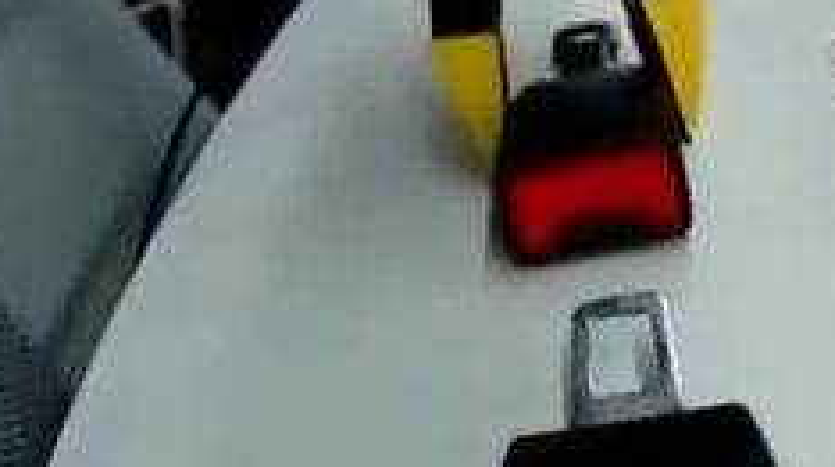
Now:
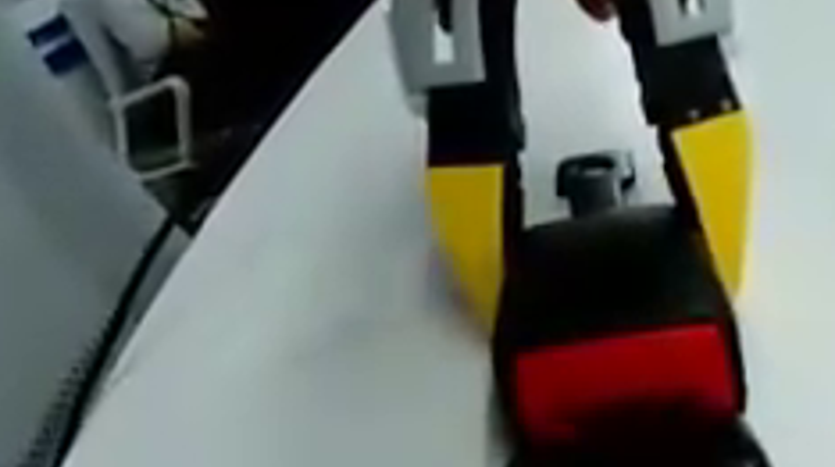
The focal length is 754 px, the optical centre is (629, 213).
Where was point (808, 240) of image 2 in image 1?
[752, 92]
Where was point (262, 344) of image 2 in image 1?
[291, 185]
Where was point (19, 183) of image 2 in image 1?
[65, 68]
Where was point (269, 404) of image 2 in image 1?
[300, 228]
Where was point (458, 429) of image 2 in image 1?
[460, 232]
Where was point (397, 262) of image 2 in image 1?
[406, 117]
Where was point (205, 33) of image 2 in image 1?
out of view
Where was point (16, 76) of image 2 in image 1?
out of view
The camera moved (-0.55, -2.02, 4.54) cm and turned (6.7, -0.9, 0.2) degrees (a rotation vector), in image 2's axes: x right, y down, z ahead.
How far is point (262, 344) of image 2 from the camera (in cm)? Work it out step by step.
In image 1: (291, 185)
Lens distortion: too large to triangulate
Depth by eye ≈ 21.4 cm
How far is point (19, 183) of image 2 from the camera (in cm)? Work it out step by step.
In image 1: (65, 68)
Lens distortion: too large to triangulate
Depth by eye ≈ 22.3 cm
